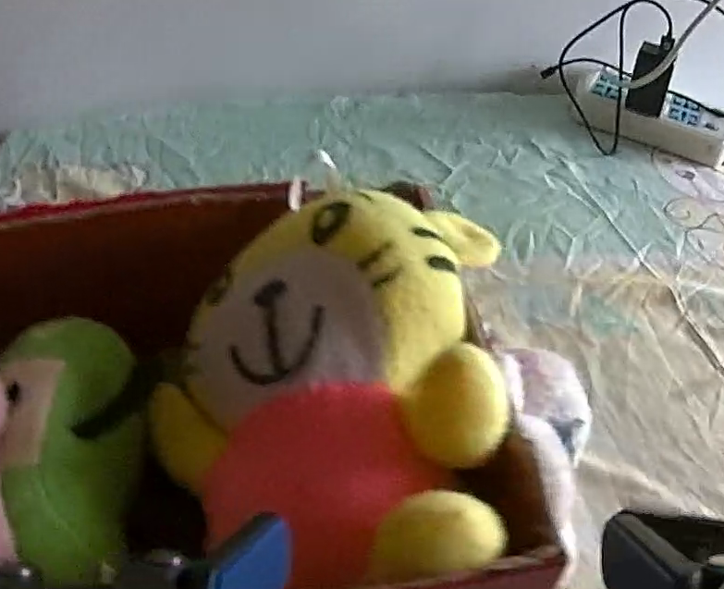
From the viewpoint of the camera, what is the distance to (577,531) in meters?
0.30

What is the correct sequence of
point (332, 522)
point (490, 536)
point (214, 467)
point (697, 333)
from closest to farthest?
point (490, 536) → point (332, 522) → point (214, 467) → point (697, 333)

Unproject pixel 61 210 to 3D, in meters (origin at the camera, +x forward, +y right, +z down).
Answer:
(0.279, -0.132, -0.038)

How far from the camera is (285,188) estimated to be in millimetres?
293

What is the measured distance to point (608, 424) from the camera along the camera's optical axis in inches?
14.10

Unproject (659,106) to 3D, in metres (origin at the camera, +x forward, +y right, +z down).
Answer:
(0.589, 0.275, -0.183)

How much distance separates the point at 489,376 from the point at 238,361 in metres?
0.09

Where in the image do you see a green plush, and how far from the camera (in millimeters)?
[61, 439], 218 millimeters

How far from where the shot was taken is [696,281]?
18.10 inches

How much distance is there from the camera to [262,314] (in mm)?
231

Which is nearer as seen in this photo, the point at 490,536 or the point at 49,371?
the point at 490,536

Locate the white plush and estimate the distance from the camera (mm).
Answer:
(547, 392), 281 mm

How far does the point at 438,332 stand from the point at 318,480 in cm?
6.3

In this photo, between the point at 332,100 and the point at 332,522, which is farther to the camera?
the point at 332,100

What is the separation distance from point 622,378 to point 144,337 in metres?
0.27

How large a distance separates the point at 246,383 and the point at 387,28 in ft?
1.66

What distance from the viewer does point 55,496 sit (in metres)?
0.21

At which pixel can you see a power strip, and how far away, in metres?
(655, 114), 0.599 metres

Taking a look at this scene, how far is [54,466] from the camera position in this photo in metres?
0.21

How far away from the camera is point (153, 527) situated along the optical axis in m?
0.25

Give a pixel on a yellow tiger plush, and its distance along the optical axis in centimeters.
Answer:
(338, 382), 21.4 centimeters
